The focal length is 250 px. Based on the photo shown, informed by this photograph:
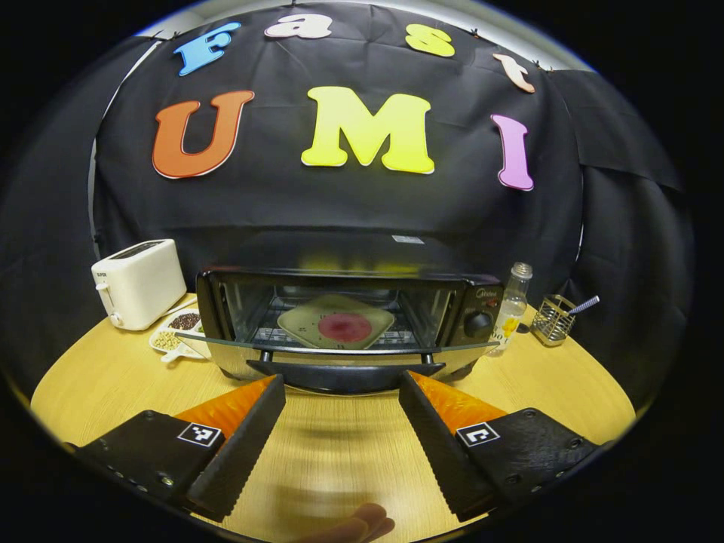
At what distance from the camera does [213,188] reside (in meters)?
0.469

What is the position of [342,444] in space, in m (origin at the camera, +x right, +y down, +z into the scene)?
(-0.017, 0.219, 0.202)

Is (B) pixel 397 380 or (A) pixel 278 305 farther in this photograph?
(A) pixel 278 305

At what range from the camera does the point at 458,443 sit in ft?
0.206

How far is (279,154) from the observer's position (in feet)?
1.568

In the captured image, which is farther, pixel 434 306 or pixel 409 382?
pixel 434 306

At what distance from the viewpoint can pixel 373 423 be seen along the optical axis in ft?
0.776

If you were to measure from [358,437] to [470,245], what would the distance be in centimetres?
58.3

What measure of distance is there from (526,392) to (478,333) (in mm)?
194

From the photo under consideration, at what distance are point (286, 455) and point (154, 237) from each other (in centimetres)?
65.8

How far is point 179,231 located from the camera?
1.580ft

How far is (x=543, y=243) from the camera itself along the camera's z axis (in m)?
0.642

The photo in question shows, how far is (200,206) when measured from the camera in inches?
18.74

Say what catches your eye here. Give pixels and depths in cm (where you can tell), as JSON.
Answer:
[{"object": "counter", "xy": [545, 385]}, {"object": "oven", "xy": [349, 323], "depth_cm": 34.2}]

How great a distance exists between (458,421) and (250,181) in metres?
0.595

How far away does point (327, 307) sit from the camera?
0.377 metres

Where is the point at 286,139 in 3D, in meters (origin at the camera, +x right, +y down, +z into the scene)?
(-0.172, -0.354, 0.469)

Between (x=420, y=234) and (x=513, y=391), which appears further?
(x=420, y=234)
